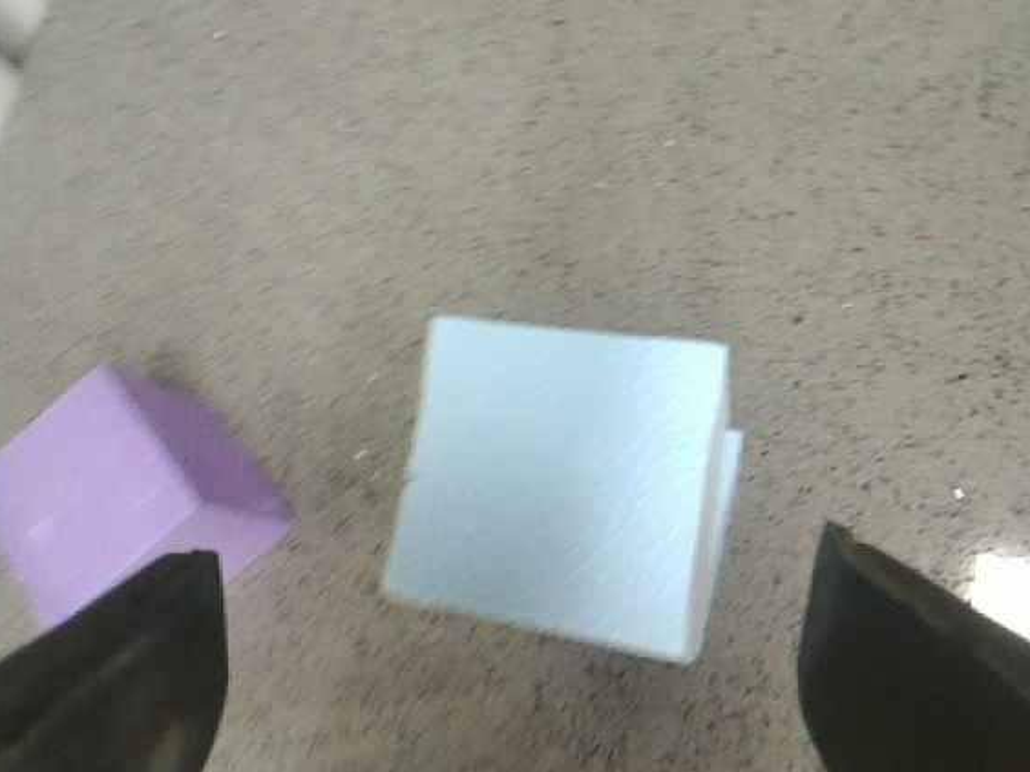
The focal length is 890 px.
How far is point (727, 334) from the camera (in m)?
0.29
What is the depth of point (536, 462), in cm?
17.3
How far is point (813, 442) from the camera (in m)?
0.28
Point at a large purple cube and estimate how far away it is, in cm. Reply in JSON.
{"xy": [126, 475], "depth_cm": 26.4}
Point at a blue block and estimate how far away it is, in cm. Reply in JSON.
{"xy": [572, 479], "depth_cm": 17.0}
